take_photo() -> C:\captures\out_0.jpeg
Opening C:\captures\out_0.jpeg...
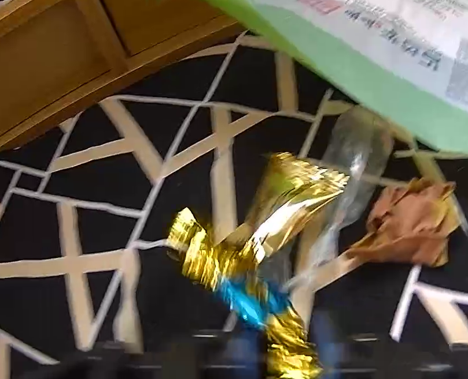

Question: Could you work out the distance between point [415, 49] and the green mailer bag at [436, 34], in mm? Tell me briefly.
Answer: 24 mm or so.

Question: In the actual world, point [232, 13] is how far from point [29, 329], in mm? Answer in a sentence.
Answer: That's roughly 177 mm.

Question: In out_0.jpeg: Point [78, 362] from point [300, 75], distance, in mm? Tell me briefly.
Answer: Roughly 202 mm.

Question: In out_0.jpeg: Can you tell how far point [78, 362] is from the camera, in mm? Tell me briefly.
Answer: Around 79 mm.

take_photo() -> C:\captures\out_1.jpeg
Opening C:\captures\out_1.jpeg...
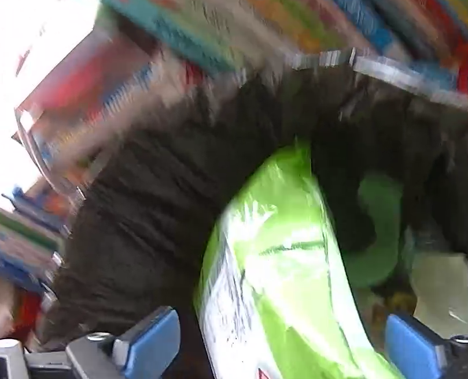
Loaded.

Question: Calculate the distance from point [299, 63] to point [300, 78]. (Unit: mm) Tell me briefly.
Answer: Estimated: 9 mm.

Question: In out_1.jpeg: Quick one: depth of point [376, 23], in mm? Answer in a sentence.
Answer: I'd estimate 309 mm.

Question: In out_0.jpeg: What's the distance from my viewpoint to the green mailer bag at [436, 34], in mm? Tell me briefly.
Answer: 203 mm or so.

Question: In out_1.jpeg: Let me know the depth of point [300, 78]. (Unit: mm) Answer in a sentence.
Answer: The depth is 204 mm.

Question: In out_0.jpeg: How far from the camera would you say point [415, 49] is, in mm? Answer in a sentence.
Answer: The depth is 194 mm.

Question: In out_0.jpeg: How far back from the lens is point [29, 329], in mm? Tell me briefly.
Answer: 193 mm or so.

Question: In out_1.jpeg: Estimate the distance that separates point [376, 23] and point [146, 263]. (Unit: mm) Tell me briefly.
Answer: 253 mm

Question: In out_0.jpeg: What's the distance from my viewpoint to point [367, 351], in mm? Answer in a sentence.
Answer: I'd say 84 mm.

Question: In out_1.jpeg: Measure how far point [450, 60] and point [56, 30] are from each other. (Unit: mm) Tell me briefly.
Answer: About 332 mm.

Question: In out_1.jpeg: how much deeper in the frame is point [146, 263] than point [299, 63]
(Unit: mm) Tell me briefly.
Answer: 106 mm, approximately.

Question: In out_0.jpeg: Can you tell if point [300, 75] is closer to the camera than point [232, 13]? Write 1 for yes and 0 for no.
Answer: 0

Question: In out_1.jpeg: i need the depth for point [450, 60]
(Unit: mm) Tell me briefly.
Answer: Close to 323 mm.

